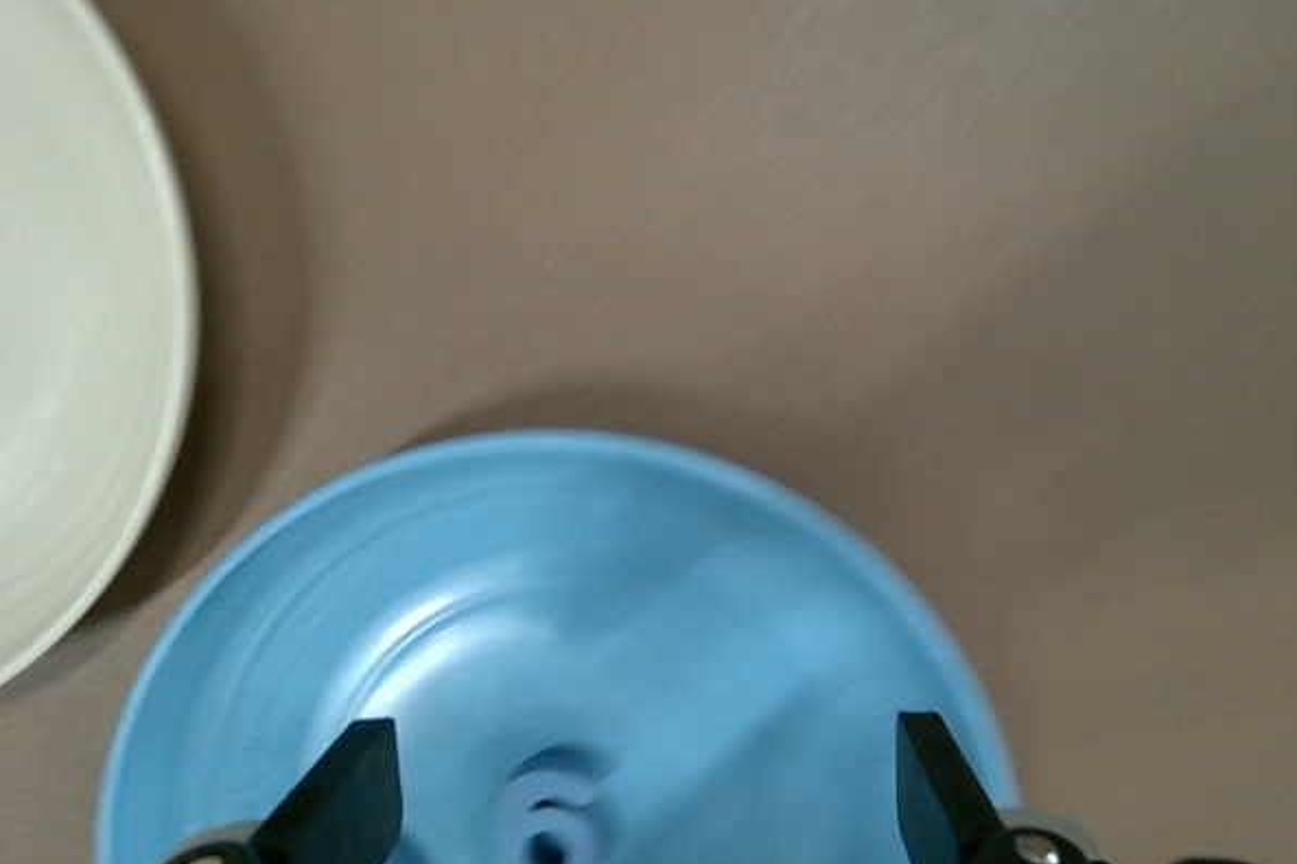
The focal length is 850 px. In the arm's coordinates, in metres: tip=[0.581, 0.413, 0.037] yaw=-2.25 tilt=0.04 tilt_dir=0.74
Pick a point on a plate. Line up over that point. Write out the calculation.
Plate: pixel (641, 668)
Spot straight below the gripper: (661, 660)
Gap right in the picture ≈ -0.005 m
Gap up in the picture ≈ -0.002 m
Picture right, in the arm's axes = (cos(yaw), sin(yaw)) = (cos(-2.25), sin(-2.25)) = (-0.628, -0.778)
Picture up, in the arm's axes = (-sin(yaw), cos(yaw)) = (0.778, -0.628)
Move = gap right × picture right + gap up × picture up = -0.005 × (-0.628, -0.778) + (-0.002) × (0.778, -0.628) = (0.002, 0.005) m
Target = tip + move = (0.581, 0.413) + (0.002, 0.005) = (0.583, 0.418) m
Distance to move = √(0.002² + 0.005²) = 0.005 m
Lined up before moving (within 0.02 m)? 0.005 < 0.02, so yes
